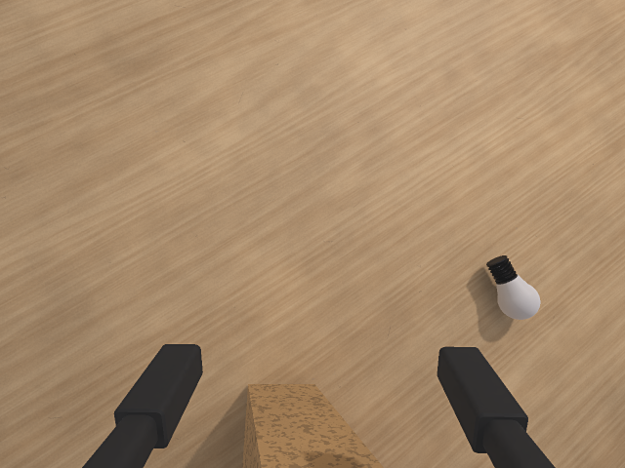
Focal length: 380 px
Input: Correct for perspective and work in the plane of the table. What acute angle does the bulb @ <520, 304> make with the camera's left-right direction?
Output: 61 deg
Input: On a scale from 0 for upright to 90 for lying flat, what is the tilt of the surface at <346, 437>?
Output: 0 deg
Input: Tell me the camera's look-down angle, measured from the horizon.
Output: 76 deg
